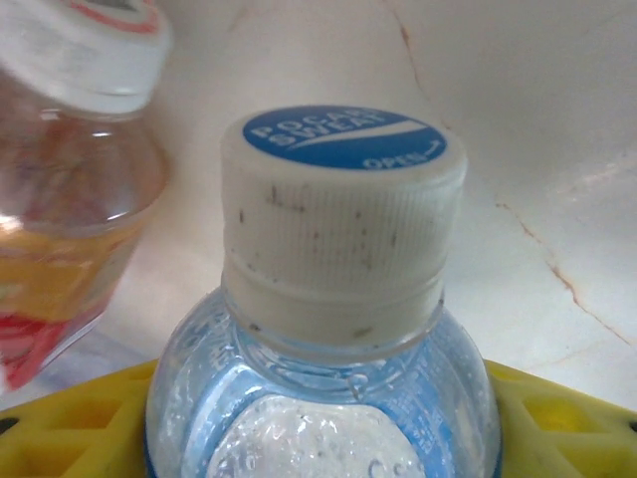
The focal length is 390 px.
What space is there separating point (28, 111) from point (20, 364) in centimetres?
8.6

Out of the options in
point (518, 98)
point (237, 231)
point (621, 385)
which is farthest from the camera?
point (621, 385)

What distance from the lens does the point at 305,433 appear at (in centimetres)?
6.6

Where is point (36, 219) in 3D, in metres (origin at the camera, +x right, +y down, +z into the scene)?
(-0.059, -0.004, 0.082)

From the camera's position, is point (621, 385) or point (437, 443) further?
point (621, 385)

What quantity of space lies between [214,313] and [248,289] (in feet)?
0.058

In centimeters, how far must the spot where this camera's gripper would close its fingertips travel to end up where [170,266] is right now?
8.2

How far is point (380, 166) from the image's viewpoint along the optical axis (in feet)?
0.194

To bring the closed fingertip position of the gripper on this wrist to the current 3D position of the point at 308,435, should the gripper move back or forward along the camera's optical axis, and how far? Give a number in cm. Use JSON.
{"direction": "back", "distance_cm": 2.8}

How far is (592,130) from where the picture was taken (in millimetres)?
85

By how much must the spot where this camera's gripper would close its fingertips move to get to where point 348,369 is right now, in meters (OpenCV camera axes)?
(0.004, -0.010, -0.025)

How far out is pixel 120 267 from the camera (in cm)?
11.8

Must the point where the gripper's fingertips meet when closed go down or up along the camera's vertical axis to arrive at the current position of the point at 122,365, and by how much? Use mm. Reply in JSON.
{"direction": "down", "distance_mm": 30}

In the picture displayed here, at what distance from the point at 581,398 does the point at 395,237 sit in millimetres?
49

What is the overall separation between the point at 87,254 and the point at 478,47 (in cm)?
10.2

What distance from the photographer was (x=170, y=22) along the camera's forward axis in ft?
0.335

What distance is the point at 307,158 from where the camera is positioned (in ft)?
0.193

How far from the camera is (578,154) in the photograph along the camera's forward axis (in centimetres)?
8.8

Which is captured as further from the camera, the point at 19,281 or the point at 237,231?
the point at 19,281

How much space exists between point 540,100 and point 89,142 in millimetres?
101

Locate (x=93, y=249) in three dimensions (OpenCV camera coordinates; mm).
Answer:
(-54, 2, 93)

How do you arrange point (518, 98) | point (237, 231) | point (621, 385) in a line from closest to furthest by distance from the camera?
point (237, 231), point (518, 98), point (621, 385)

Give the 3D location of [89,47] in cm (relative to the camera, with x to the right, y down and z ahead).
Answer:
(-4.0, -3.4, 6.9)

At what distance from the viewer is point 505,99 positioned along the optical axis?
8.7 cm

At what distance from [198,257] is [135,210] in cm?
4.5

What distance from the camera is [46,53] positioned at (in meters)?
0.068
